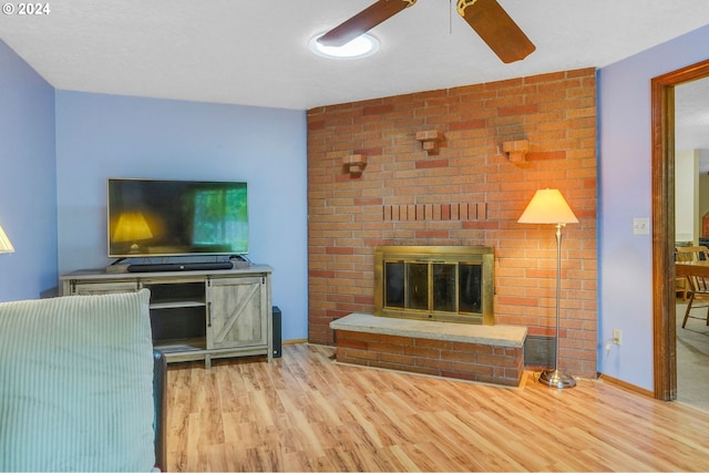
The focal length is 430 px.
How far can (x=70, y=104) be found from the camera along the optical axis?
11.2ft

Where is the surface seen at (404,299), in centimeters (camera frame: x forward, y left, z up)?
(353, -42, -52)

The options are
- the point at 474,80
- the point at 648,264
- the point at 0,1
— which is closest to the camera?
the point at 0,1

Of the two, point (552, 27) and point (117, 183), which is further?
point (117, 183)

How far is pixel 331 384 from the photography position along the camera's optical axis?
2.97 metres

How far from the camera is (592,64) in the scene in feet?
9.61

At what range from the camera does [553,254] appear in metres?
3.12

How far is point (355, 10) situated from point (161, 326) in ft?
9.55

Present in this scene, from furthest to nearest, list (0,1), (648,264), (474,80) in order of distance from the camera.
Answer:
1. (474,80)
2. (648,264)
3. (0,1)

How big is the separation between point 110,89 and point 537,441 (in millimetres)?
3826

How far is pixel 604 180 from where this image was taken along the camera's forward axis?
9.84 feet

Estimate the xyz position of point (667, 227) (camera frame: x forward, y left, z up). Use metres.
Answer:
(2.65, -1.95, 0.06)

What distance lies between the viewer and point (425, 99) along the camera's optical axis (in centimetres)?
350

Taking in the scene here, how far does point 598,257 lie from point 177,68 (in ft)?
10.7

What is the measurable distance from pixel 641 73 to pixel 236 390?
3380mm

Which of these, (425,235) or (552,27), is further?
(425,235)

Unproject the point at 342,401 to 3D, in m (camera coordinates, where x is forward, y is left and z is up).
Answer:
(2.68, 0.07, -1.04)

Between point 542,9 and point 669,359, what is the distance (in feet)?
7.30

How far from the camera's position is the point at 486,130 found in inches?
131

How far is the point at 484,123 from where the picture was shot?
332cm

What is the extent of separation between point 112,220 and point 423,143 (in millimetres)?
2503

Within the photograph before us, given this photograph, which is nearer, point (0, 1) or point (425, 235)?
point (0, 1)

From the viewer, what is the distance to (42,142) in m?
3.11
